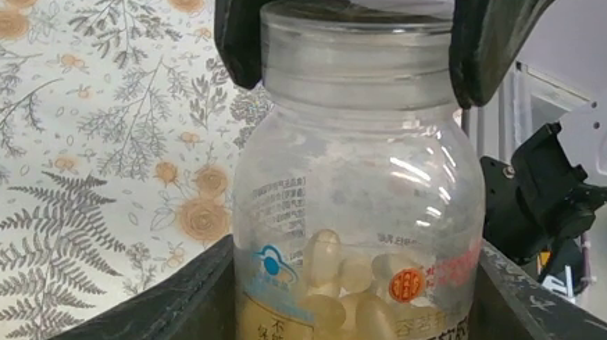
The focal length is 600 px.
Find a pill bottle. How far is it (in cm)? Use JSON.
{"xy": [360, 188], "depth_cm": 9.9}
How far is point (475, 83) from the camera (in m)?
0.100
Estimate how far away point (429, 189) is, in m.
0.101
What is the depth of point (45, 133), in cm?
49.8
